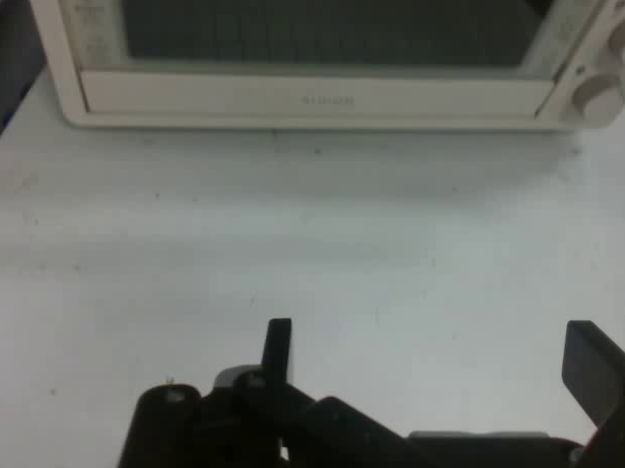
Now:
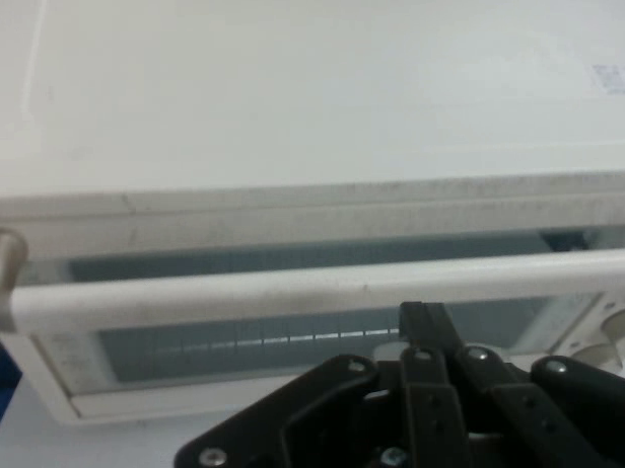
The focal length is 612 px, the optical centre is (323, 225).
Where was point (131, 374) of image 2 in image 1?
[142, 47]
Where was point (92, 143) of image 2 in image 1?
out of view
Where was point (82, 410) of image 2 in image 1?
[90, 102]
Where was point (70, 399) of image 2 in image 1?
[80, 75]
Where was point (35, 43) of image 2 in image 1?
out of view
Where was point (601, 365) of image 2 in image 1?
[604, 93]
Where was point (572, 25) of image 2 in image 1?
out of view
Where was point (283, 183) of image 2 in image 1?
out of view
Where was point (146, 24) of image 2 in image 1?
out of view
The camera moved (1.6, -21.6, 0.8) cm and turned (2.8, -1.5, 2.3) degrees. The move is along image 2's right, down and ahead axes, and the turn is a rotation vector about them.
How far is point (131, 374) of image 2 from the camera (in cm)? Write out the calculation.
Match in image 1: (142, 47)
Lens distortion: small
Without the rotation = (142, 47) rotated by (-2.8, 1.5, -2.3) degrees = (155, 87)
Shift in y = 87 - 374 = -287 px
Pixels from centre = 87 - 225 = -138 px
Depth = (focal length * move down - pixels from centre * move ahead) / shift = (612 * (-21.6) - (-138) * 0.8) / (-287) = (-13219.2 - (-110.4)) / (-287) = -13108.8 / (-287) = 45.7 cm
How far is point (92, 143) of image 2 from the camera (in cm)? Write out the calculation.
Match in image 1: out of view, so can't triangulate
Depth ≈ 31.4 cm
